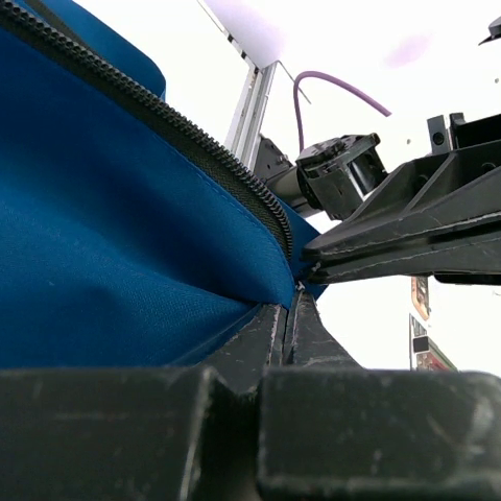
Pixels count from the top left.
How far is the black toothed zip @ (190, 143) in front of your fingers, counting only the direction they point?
2.0 centimetres
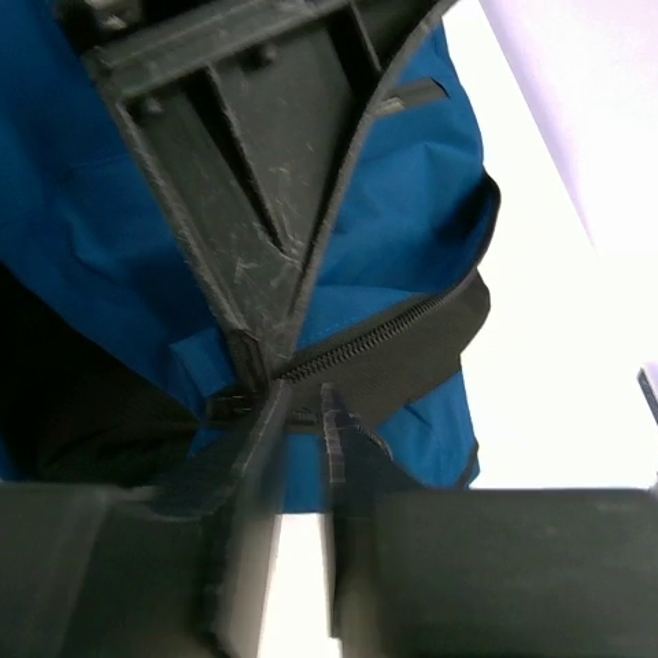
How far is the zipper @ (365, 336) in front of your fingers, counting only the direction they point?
2.6 centimetres
